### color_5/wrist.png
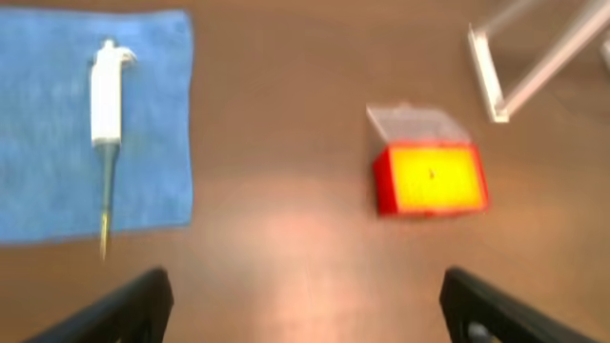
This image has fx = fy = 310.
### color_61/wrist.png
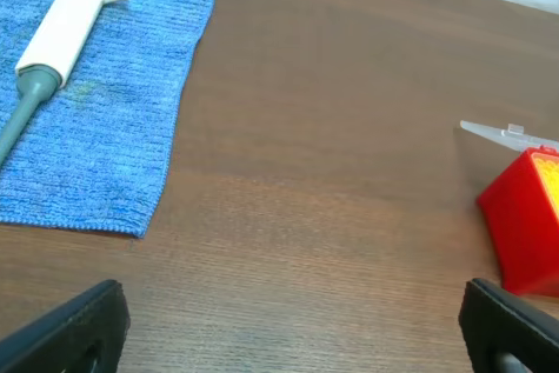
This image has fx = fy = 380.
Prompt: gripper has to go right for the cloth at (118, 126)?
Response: no

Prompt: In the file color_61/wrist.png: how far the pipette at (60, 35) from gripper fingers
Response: about 28.0 cm

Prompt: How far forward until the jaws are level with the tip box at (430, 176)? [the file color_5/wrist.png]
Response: about 28.0 cm

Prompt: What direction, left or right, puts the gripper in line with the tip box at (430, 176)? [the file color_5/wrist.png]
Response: right

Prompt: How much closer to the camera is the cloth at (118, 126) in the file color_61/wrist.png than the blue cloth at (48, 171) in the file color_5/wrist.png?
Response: 9.9 cm

